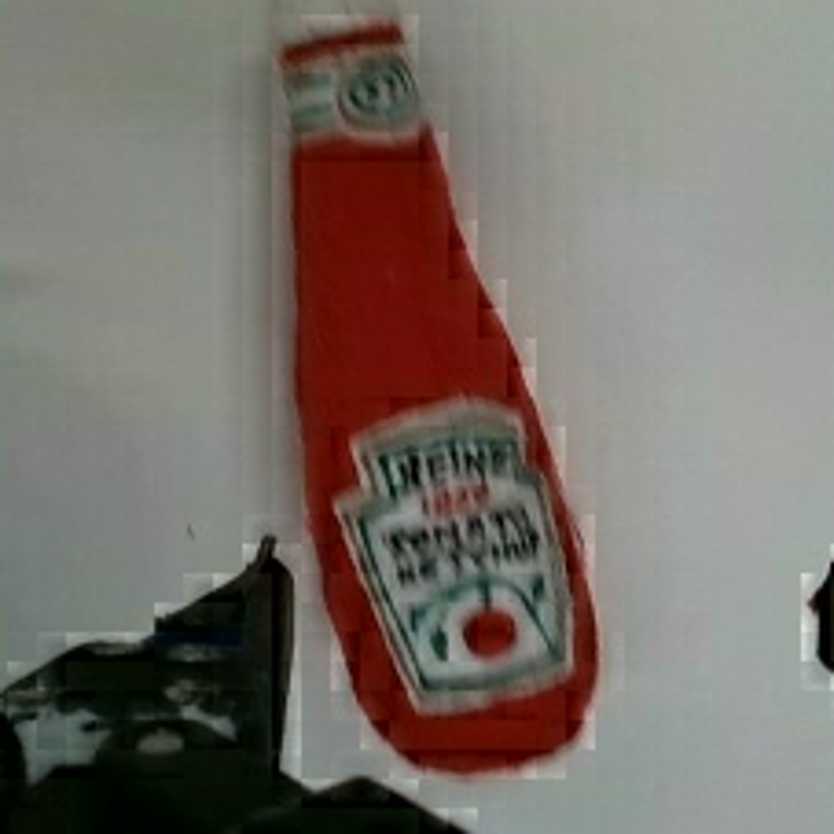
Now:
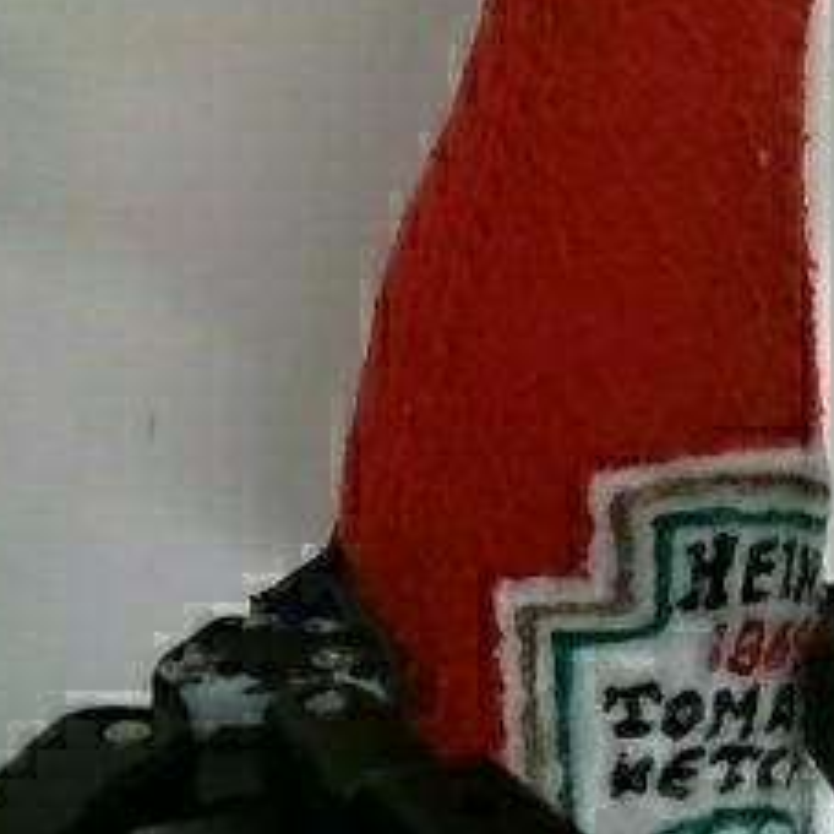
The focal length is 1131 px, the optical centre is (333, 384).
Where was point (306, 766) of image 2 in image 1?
on the gripper
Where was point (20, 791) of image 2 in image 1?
on the gripper
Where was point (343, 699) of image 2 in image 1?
on the gripper
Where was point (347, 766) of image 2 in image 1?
on the gripper
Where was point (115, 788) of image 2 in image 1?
on the gripper
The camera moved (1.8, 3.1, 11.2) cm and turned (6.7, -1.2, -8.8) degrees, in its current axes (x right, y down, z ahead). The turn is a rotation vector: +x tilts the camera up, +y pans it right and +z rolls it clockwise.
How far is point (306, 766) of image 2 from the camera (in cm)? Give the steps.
In image 1: it moves with the camera, so can't triangulate
Depth ≈ 10.0 cm
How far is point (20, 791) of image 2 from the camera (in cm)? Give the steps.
In image 1: it moves with the camera, so can't triangulate
Depth ≈ 9.4 cm
